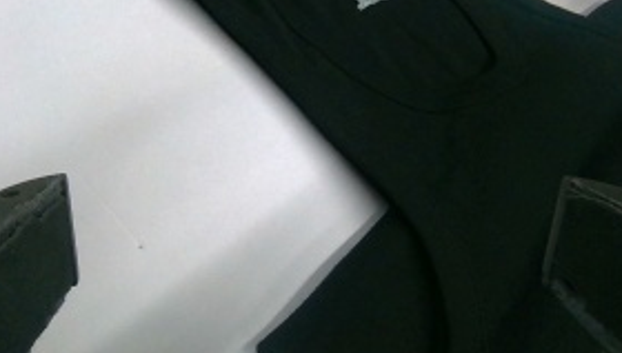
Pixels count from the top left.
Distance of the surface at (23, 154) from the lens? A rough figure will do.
Looks like 17 centimeters.
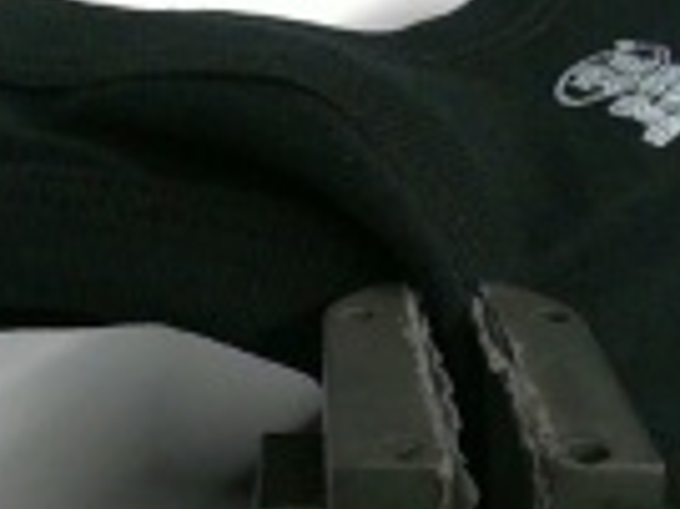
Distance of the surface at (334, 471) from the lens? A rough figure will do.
Looks like 8 centimeters.
